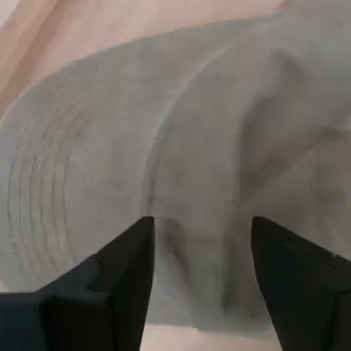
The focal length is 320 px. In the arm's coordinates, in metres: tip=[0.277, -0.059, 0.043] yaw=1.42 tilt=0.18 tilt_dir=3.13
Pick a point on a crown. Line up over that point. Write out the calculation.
Crown: at (252, 137)
Where the gripper would land: (201, 212)
Error right in the image ≈ 0.021 m
Error up in the image ≈ 0.032 m
Image right, in the arm's axes = (cos(yaw), sin(yaw)) = (cos(1.42), sin(1.42)) = (0.150, 0.989)
Image up, in the arm's axes = (-sin(yaw), cos(yaw)) = (-0.989, 0.150)
Move = error right × image right + error up × image up = 0.021 × (0.150, 0.989) + 0.032 × (-0.989, 0.150) = (-0.028, 0.026) m
New position = tip + move = (0.277, -0.059) + (-0.028, 0.026) = (0.249, -0.033) m
Length of the move = √((-0.028)² + 0.026²) = 0.038 m
Lined up to begin with (within 0.02 m)? 0.038 ≥ 0.02, so no
